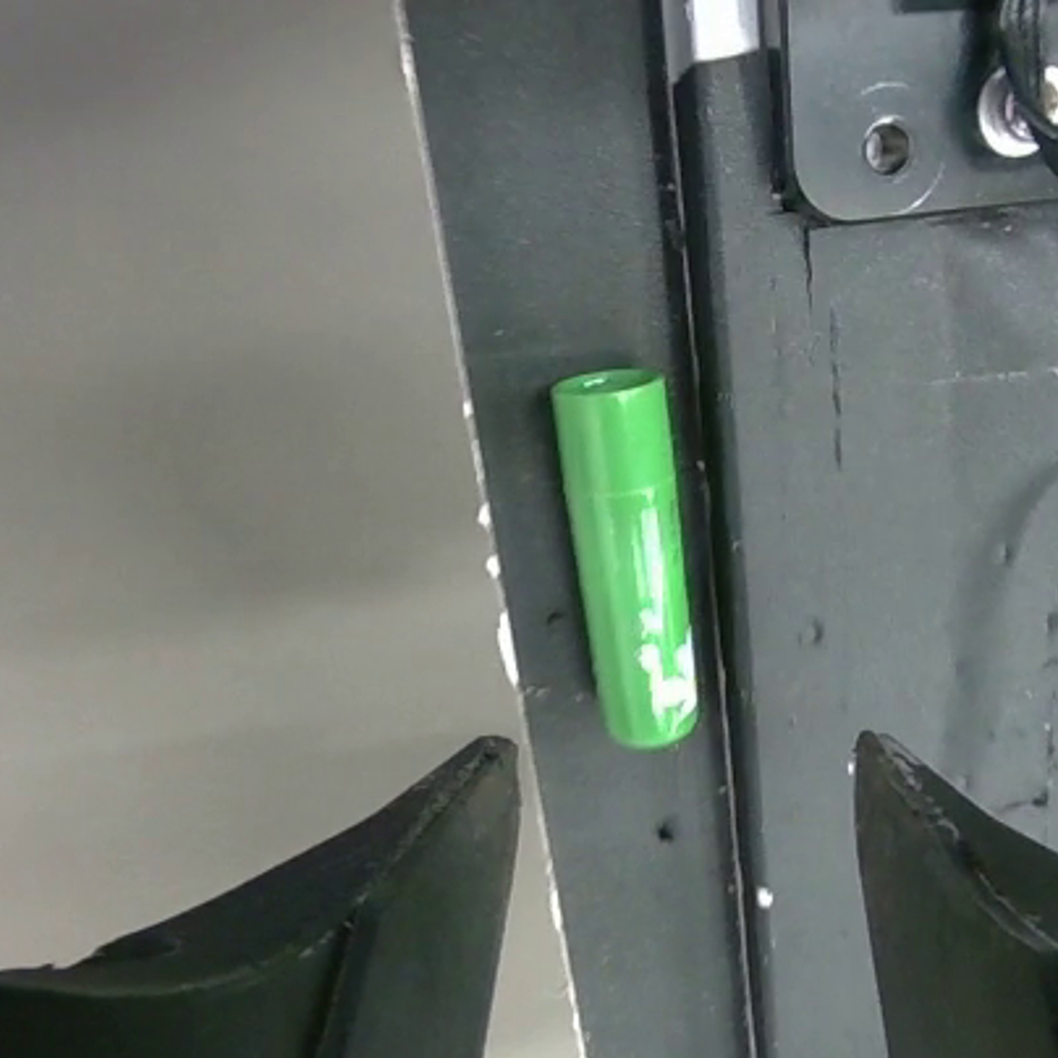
Query: Does the small bright green plastic tube seen at 632,556 have a width smaller than 1.8 in?
Result: yes
Query: On the screen, to get to the small bright green plastic tube seen at 632,556, which vertical direction does the black strip seen at 572,210 need to take?
Result: down
